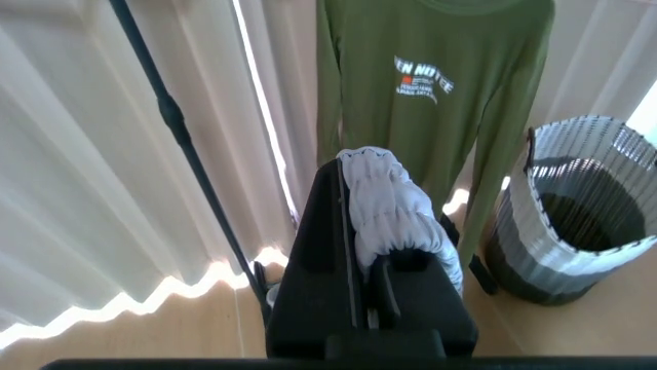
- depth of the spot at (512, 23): 493 mm
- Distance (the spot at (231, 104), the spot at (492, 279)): 994 mm
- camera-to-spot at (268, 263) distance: 1295 mm
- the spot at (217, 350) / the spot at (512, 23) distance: 1172 mm
